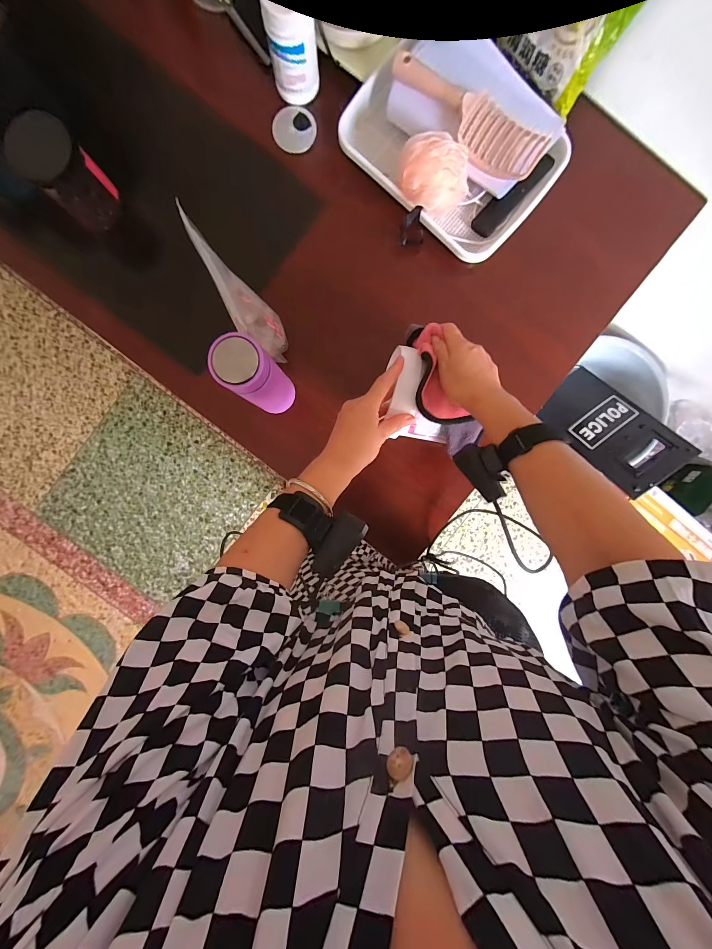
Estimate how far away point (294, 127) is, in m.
0.525
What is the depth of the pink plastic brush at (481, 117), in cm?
45.7
